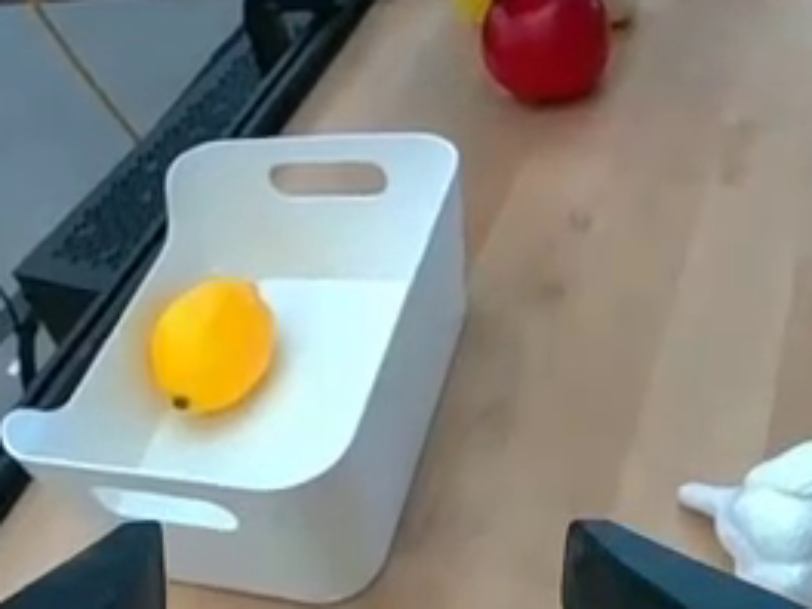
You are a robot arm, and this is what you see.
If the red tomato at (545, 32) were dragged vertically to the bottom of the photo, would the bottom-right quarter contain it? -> Yes
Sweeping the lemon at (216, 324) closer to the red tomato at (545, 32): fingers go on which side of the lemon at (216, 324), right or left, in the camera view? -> Left
